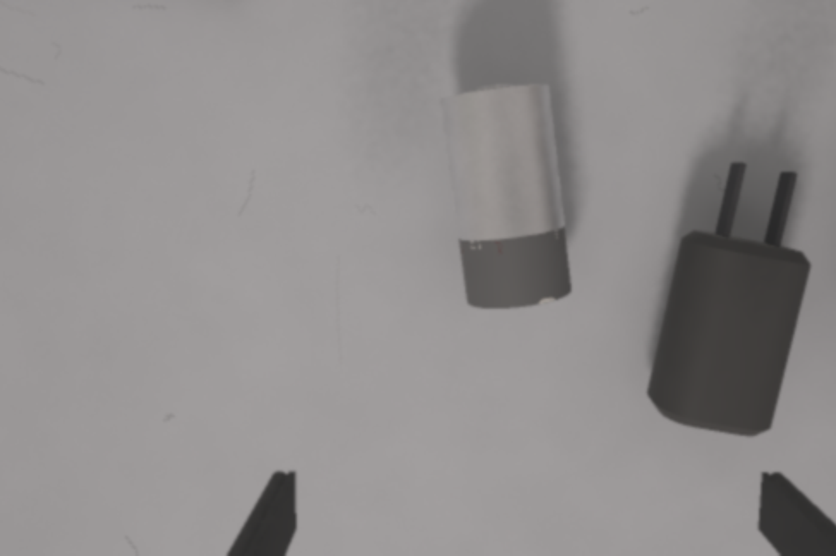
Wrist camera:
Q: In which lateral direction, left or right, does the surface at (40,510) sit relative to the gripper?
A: Left.
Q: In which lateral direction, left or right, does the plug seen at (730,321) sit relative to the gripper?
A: Right.
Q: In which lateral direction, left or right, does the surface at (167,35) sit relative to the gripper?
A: Left.
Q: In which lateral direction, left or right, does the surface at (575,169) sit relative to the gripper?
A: Right.
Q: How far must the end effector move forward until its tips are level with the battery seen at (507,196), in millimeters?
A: 30 millimeters.
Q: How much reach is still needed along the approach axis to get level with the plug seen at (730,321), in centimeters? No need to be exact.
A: 3 centimeters.
